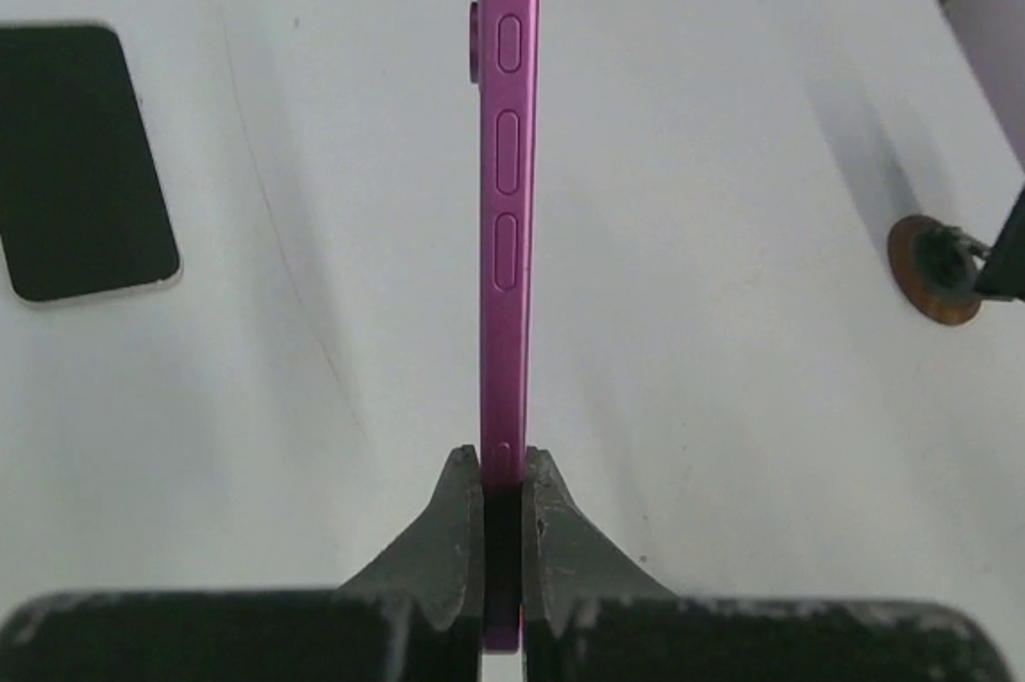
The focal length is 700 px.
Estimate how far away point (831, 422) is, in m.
0.46
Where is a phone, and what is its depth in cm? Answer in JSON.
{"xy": [63, 140], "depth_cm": 32.6}
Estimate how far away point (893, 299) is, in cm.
52.0
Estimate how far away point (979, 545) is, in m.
0.47
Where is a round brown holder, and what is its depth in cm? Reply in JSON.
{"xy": [931, 265], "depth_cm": 53.0}
